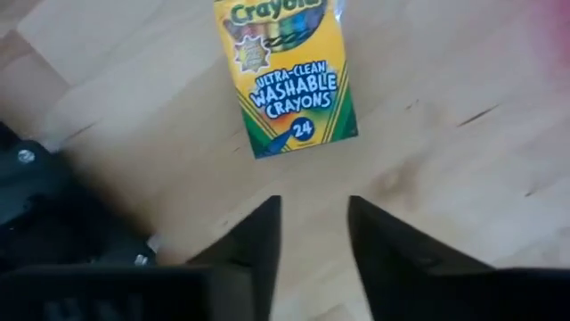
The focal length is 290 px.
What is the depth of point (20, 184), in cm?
19.4
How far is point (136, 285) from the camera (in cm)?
3.5
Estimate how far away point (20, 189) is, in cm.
19.4
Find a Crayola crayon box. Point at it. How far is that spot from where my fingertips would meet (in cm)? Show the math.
Where the fingertips would meet: at (314, 214), depth ~ 11.0 cm
Crayola crayon box: at (281, 34), depth ~ 16.8 cm
Forward = object depth - fingertip depth = 16.8 - 11.0 = 5.8 cm
Right of the fingertips ~ -1.3 cm
Down from the fingertips ~ -9.5 cm
Straight-line distance = sqrt(forward**2 + right**2 + down**2) = sqrt(5.8**2 + (-1.3)**2 + (-9.5)**2) = 11.2 cm
